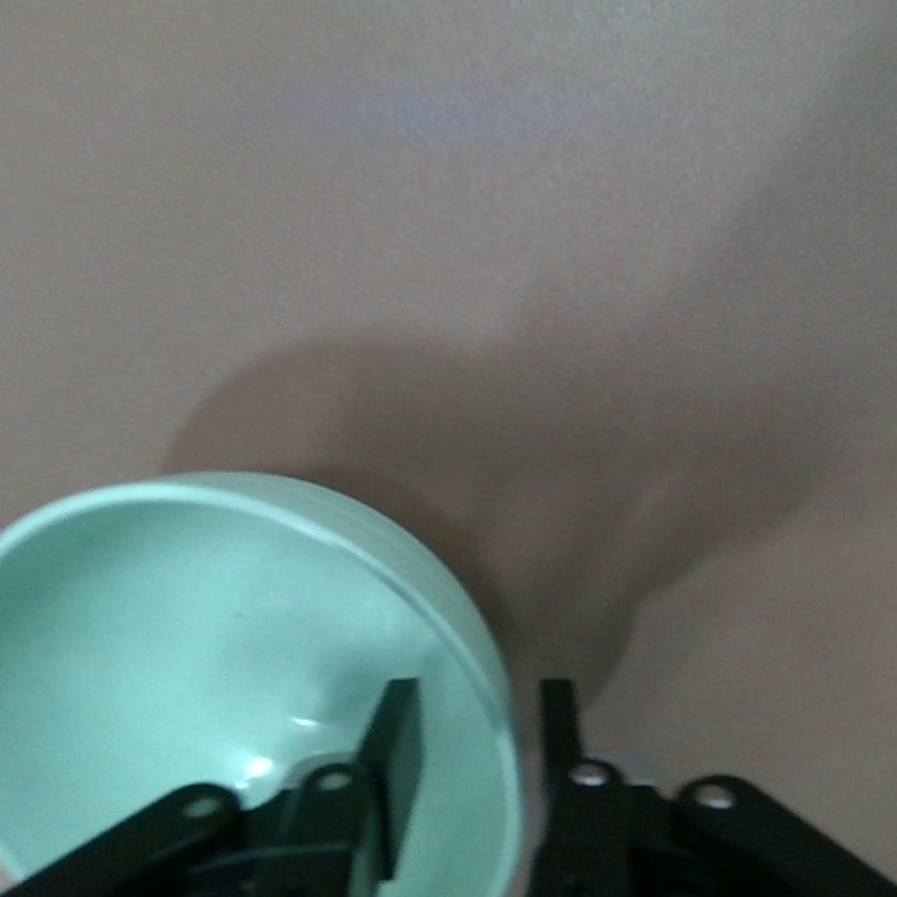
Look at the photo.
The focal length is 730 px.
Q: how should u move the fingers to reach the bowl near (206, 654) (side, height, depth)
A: 7.3 cm to the left / 0.4 cm up / 2.5 cm forward
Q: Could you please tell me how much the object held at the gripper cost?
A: I'm sorry, but the photo doesn't show its price, so I can't tell.
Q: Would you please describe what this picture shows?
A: A black gripper has one finger inside a mint-green bowl and the other outside it, above a plain brownish-grey surface with soft shadows.
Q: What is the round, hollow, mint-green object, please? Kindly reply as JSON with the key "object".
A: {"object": "bowl"}
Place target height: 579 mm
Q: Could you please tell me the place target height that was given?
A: 579 mm
